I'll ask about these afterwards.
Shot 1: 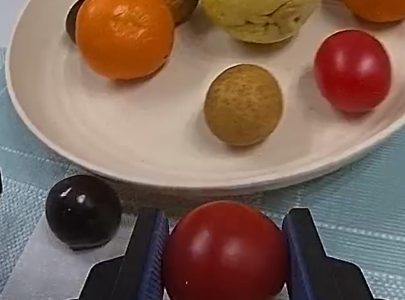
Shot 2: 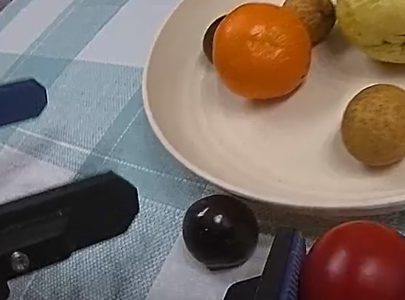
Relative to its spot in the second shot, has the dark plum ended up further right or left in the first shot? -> left
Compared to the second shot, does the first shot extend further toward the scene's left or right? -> right
